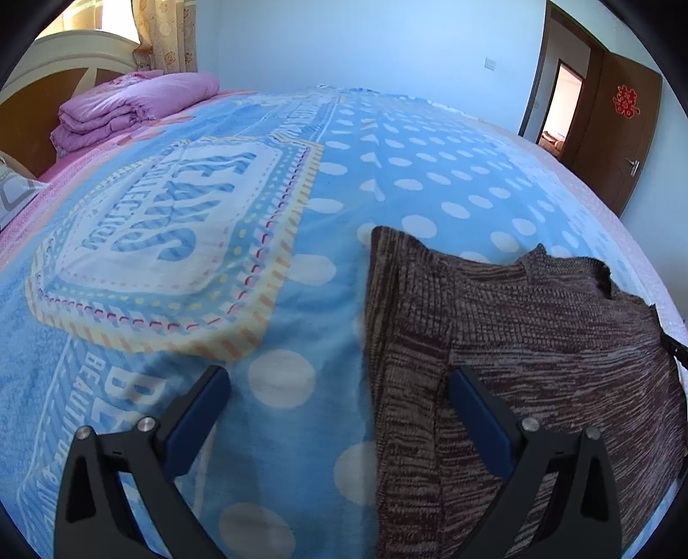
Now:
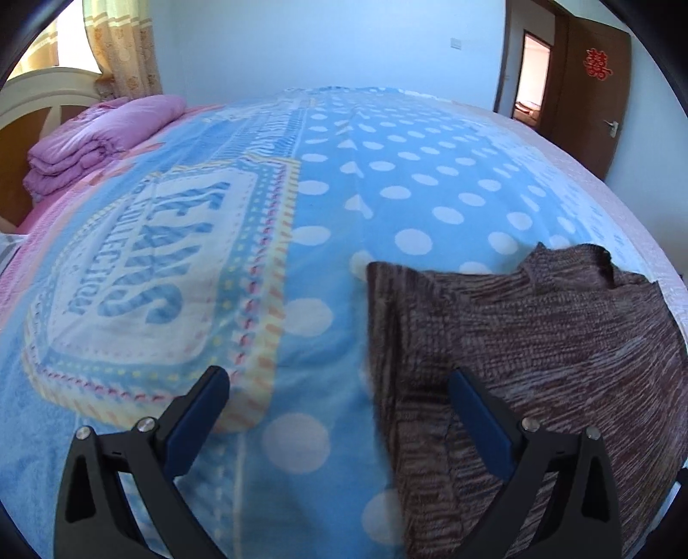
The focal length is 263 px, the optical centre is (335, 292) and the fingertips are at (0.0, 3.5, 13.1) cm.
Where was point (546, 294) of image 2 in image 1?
[541, 286]
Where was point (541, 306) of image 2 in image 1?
[535, 294]
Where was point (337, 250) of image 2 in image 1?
[347, 220]
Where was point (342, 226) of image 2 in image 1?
[354, 202]
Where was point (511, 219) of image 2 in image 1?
[515, 224]
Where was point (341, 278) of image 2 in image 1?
[347, 243]
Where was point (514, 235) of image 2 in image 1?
[517, 237]
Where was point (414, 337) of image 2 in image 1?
[411, 284]
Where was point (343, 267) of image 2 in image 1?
[350, 234]
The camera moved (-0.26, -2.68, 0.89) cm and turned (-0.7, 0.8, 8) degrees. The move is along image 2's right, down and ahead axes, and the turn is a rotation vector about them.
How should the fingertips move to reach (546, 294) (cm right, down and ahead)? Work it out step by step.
Match in image 1: (541, 286)
Lens distortion: too large to triangulate
Depth ≈ 14.5 cm
Right of the camera ≈ 15.2 cm
Down from the camera ≈ 0.2 cm
Offset = (right, down, depth) - fingertips = (15.2, 0.2, 14.5) - (0.0, 3.5, 13.1) = (15.2, -3.3, 1.4) cm
Between the fingers? no
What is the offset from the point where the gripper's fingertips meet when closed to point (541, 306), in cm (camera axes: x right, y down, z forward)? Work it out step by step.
Match in image 1: (535, 294)
Lens distortion: too large to triangulate
Depth ≈ 14.0 cm
Right of the camera ≈ 14.1 cm
Down from the camera ≈ 1.0 cm
Offset = (right, down, depth) - fingertips = (14.1, 1.0, 14.0) - (0.0, 3.5, 13.1) = (14.1, -2.5, 0.9) cm
Between the fingers? no
